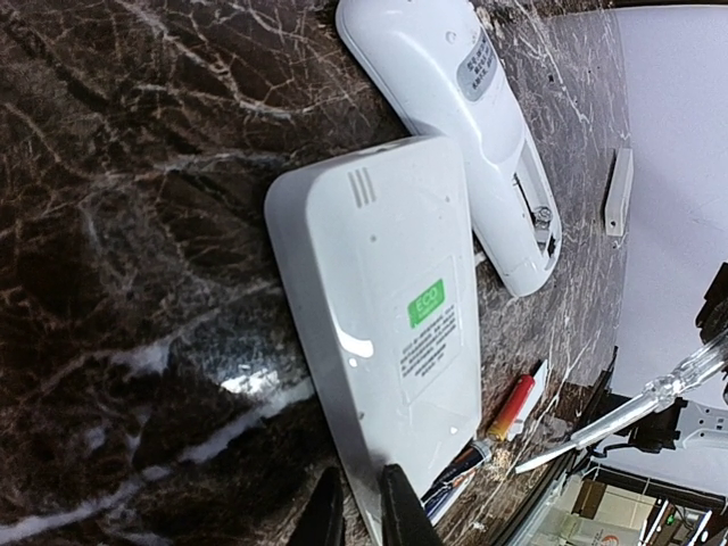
Tell me the distance between the camera and the surface at (416,58). [meters] Reply in plain English.
The depth of the surface at (416,58) is 0.080 meters.
How much more distant from the viewpoint is the surface at (549,367) than the surface at (183,355) (meters)? Reply in plain English.
Taking the surface at (183,355) as the reference, the surface at (549,367) is farther away by 0.185 meters.
Estimate the camera's range to the surface at (587,311). [meters] Reply in plain English.
The distance from the camera to the surface at (587,311) is 0.334 meters.
